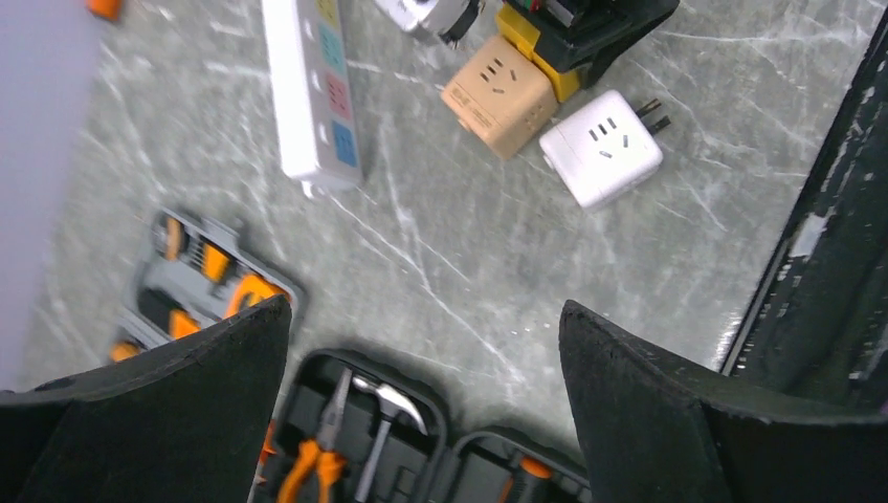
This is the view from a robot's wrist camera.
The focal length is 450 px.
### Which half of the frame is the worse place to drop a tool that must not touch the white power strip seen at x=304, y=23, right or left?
Left

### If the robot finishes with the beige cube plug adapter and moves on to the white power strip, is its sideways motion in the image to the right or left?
Left

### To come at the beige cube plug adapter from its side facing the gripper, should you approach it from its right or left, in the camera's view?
Left

